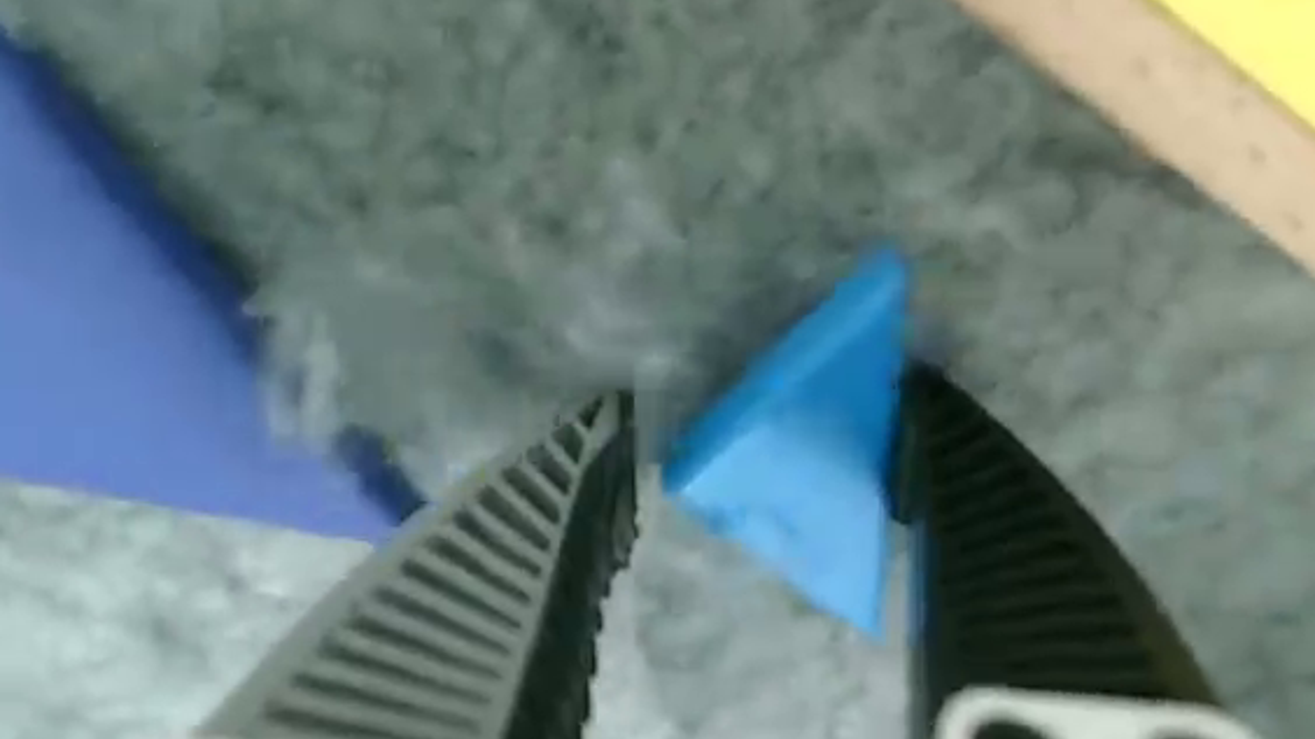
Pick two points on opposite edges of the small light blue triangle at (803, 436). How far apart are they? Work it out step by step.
Physical span ~ 2.2 cm
Opposite edges: (689, 428), (894, 443)
Span in pixels = sqrt((894 - 689)**2 + (443 - 428)**2) = 206 px
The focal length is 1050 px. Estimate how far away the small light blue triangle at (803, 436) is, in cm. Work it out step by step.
Depth = focal length * physical span / span in pixels = 1050 * 2.2 / 206 = 11.2 cm
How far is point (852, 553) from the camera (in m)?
0.115
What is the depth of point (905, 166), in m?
0.106
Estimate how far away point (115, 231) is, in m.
0.097
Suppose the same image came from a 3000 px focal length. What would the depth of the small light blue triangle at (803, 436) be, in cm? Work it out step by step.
Depth = focal length * physical span / span in pixels = 3000 * 2.2 / 206 = 32.0 cm
